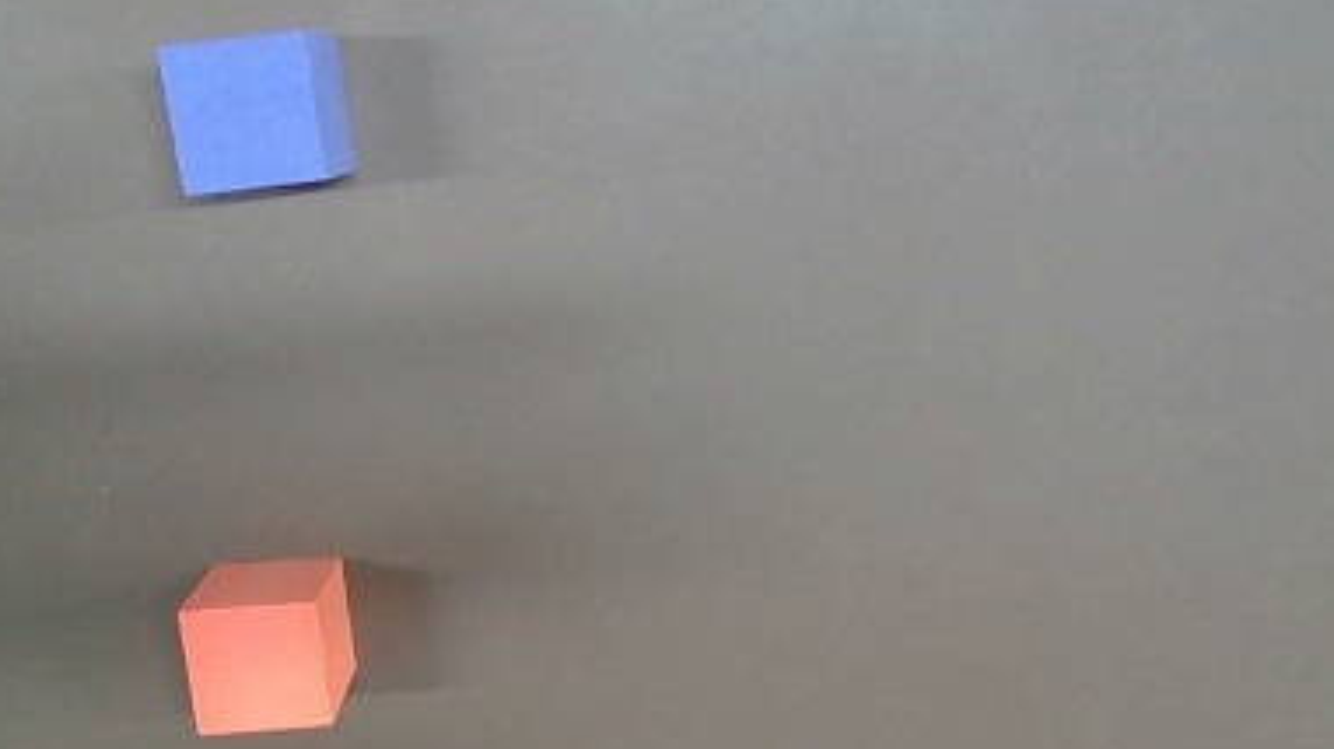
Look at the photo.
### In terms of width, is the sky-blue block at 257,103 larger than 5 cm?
Yes

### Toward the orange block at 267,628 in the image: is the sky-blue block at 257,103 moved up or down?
Down

